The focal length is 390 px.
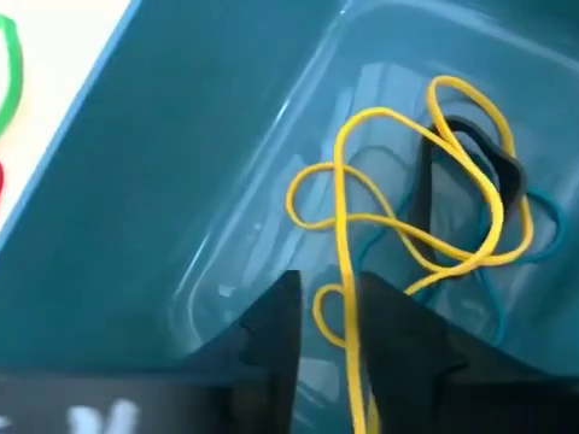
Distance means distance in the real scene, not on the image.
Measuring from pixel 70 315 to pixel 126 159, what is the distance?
4.9cm

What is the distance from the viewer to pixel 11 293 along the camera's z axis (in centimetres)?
9.6

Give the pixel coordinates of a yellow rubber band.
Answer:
(421,181)

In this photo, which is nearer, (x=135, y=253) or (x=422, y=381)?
(x=422, y=381)

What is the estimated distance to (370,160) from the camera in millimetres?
152

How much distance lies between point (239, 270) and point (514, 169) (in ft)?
0.336

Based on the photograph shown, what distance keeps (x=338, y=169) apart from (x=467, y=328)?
0.241ft

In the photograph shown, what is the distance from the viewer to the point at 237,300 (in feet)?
0.510

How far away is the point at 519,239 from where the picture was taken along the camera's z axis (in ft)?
0.440

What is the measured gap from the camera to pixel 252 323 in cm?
7.2

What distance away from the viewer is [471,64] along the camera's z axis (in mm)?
148

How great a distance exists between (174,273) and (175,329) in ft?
0.073

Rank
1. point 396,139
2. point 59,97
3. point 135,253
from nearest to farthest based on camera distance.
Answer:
point 135,253 → point 396,139 → point 59,97

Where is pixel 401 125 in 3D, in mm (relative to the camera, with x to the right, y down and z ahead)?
(43, -35, 151)

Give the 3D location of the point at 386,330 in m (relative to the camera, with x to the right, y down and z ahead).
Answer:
(0.020, 0.023, 0.079)

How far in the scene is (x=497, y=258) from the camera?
0.117 m

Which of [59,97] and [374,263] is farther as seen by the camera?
[59,97]

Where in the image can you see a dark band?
[490, 163]

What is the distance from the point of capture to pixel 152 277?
14.3cm
